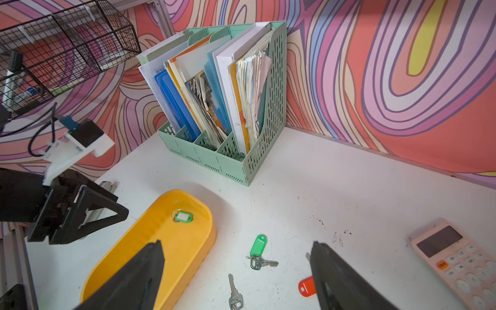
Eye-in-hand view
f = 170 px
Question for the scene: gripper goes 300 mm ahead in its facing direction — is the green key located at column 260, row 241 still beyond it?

no

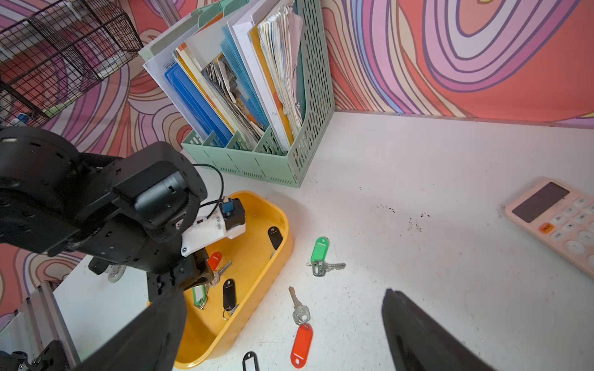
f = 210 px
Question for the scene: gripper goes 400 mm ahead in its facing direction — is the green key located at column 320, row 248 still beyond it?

no

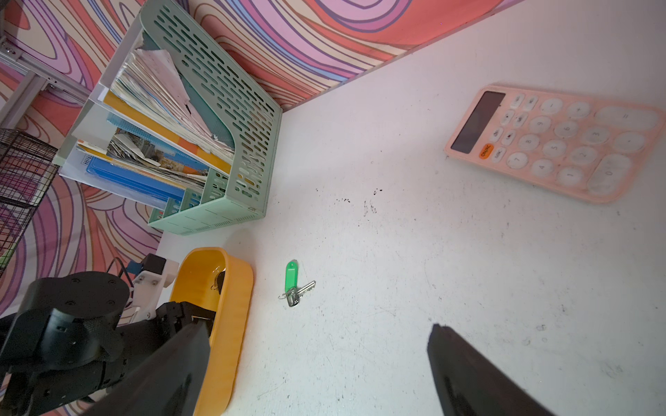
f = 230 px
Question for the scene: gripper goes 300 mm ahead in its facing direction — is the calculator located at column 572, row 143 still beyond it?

no

